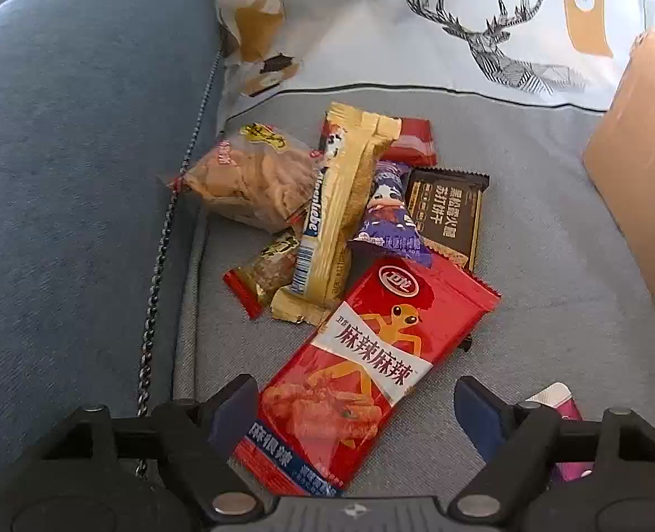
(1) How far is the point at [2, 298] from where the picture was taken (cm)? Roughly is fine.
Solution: It's 9 cm away.
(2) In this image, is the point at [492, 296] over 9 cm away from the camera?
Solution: Yes
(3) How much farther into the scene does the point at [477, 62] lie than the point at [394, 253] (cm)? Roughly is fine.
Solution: It's 17 cm deeper.
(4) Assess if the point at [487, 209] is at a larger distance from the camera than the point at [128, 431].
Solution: Yes
